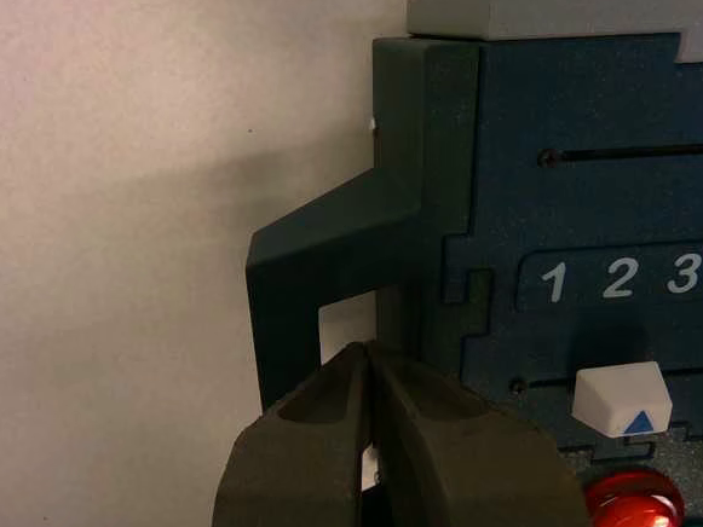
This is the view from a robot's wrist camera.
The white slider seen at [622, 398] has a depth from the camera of 0.12 meters.
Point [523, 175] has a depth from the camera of 0.10 meters.
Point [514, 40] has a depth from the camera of 0.10 meters.
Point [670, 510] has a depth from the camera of 0.13 meters.
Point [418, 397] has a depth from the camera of 0.10 meters.
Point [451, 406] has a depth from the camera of 0.09 meters.
